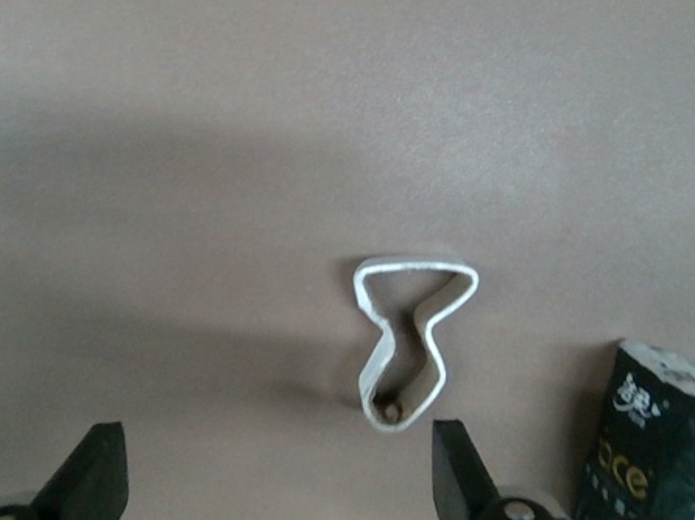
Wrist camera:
<question>What's the camera depth reading for the spot at (451, 21)?
(A) 19.4 centimetres
(B) 13.4 centimetres</question>
<answer>(A) 19.4 centimetres</answer>
<question>Can you estimate how far the spot at (536, 483) is from the spot at (451, 21)?
(A) 7.7 centimetres
(B) 3.6 centimetres
(C) 16.4 centimetres</question>
<answer>(C) 16.4 centimetres</answer>
<question>What's the camera's distance to the spot at (167, 505)?
(A) 21.5 centimetres
(B) 10.5 centimetres</question>
<answer>(A) 21.5 centimetres</answer>
<question>At what distance from the camera does the spot at (395, 212) appear?
(A) 13.7 centimetres
(B) 20.3 centimetres</question>
<answer>(B) 20.3 centimetres</answer>
<question>What's the z-distance of the spot at (536, 483) from the camera?
(A) 47.6 centimetres
(B) 22.4 centimetres</question>
<answer>(B) 22.4 centimetres</answer>
<question>How far apart, point to point, are the spot at (600, 87) and the spot at (395, 212)?
(A) 12.9 centimetres
(B) 8.0 centimetres</question>
<answer>(B) 8.0 centimetres</answer>
<question>what's the real distance the spot at (444, 167) to the spot at (167, 505)
(A) 27.8 centimetres
(B) 15.2 centimetres</question>
<answer>(B) 15.2 centimetres</answer>
<question>Depth reading at the spot at (468, 293)?
(A) 14.0 centimetres
(B) 20.2 centimetres
(C) 29.2 centimetres
(D) 42.1 centimetres</question>
<answer>(B) 20.2 centimetres</answer>
